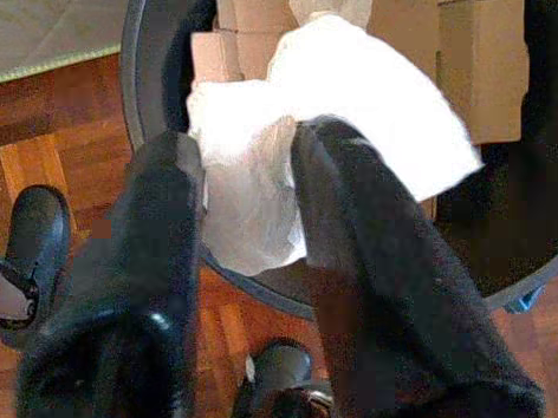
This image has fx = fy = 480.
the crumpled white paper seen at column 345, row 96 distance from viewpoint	10.8 centimetres.
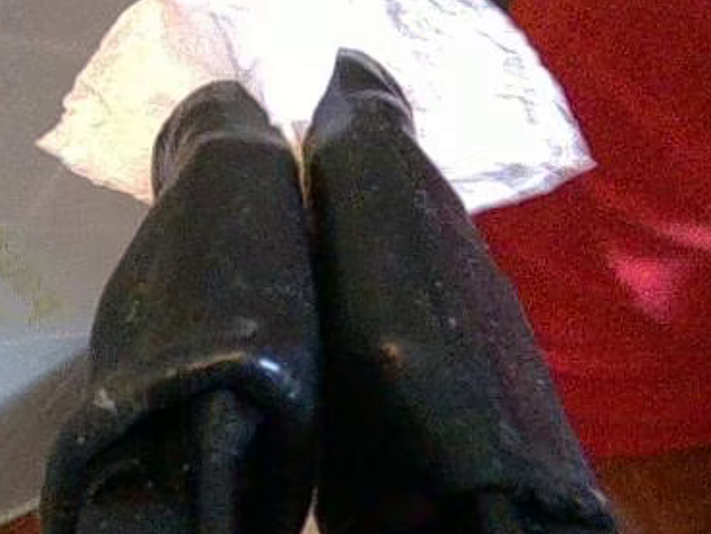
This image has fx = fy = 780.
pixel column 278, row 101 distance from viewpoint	8.3 centimetres.
